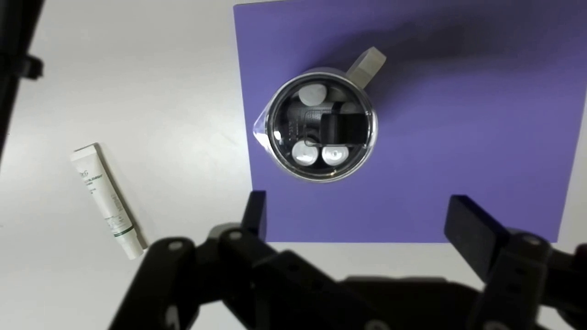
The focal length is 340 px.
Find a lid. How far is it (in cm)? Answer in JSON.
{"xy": [129, 242], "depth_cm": 40.3}
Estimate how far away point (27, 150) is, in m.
0.396
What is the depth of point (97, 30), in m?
0.344
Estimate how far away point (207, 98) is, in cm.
35.4
